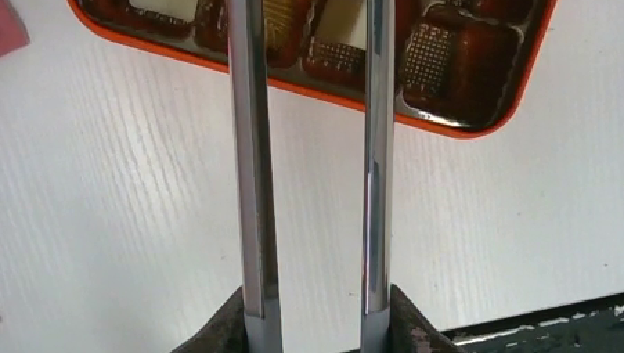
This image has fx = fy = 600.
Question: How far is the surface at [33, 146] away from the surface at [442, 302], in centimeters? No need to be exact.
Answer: That's roughly 22 centimeters.

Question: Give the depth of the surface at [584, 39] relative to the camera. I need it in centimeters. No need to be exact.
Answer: About 30 centimeters from the camera.

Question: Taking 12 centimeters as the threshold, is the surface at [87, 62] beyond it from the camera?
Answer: Yes

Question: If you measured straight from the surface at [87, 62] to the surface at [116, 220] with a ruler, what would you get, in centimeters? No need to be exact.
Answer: That's roughly 8 centimeters.

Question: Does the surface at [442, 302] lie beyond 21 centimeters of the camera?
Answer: Yes

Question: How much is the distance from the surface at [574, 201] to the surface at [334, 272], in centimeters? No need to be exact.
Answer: Just about 14 centimeters.

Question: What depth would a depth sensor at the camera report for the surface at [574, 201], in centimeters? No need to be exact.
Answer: 32 centimeters or so.

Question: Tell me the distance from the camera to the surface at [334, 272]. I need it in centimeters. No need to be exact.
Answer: Estimated at 31 centimeters.

